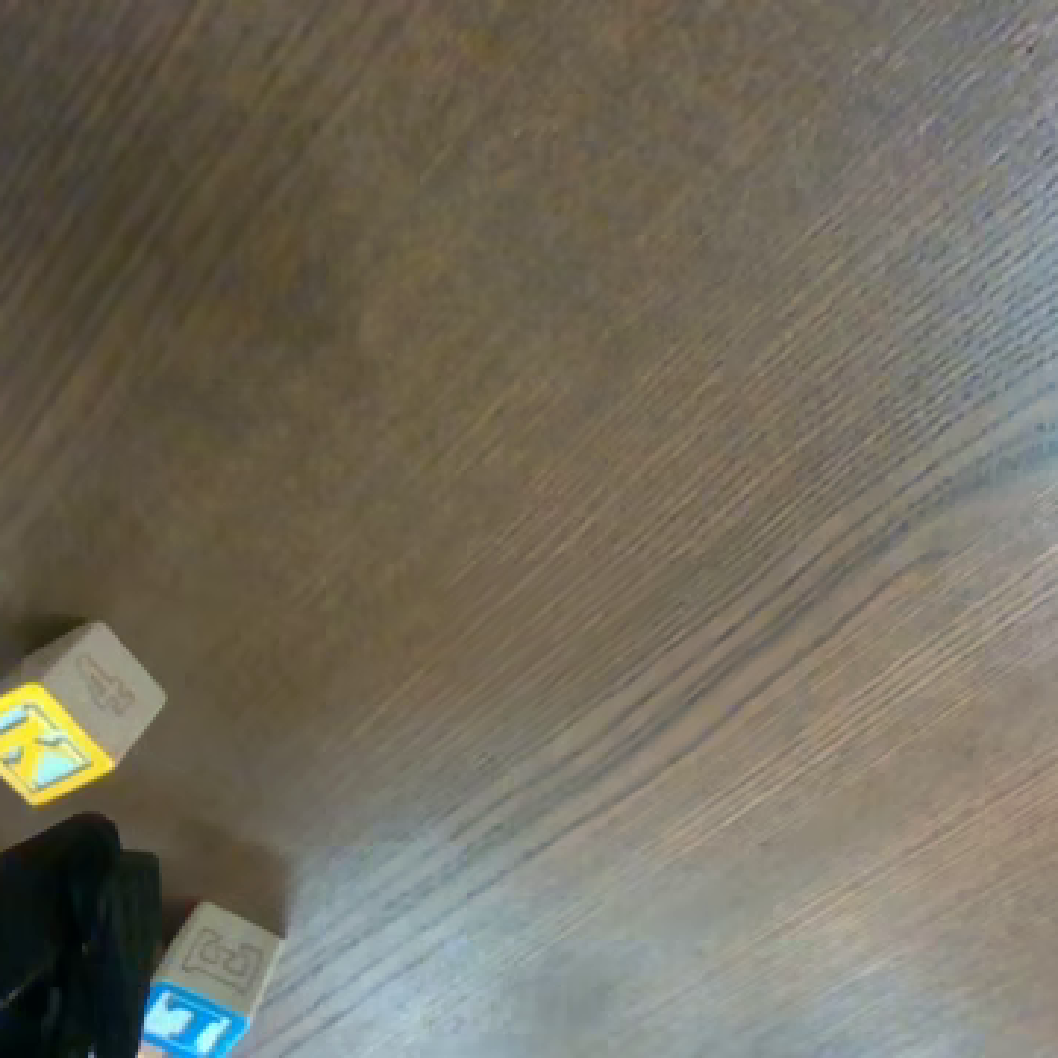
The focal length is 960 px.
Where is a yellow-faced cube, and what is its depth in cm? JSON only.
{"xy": [57, 730], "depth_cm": 23.6}
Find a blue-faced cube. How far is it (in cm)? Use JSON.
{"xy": [218, 959], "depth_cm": 28.9}
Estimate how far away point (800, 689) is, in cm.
25.6
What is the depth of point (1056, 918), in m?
0.287
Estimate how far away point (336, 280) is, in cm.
21.5
